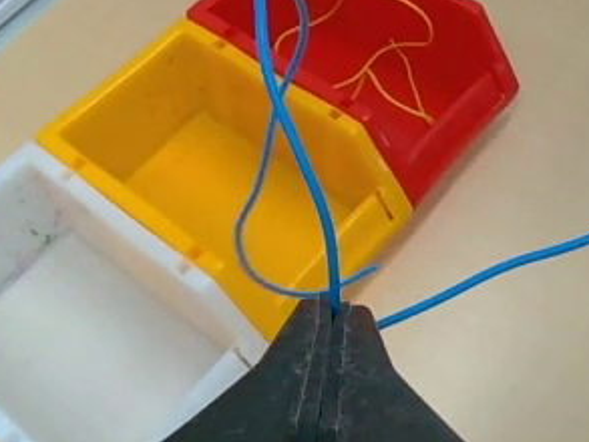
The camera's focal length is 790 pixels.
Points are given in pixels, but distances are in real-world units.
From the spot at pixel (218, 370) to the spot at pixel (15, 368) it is 12.9 cm.
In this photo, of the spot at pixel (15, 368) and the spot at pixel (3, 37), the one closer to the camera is the spot at pixel (15, 368).
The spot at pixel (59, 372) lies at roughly 45.0 cm from the camera.
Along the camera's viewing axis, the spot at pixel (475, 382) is 43.4 cm out.
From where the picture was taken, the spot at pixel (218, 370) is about 40.2 cm away.
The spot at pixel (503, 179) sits 50.2 cm from the camera.
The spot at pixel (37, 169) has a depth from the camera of 43.8 cm.
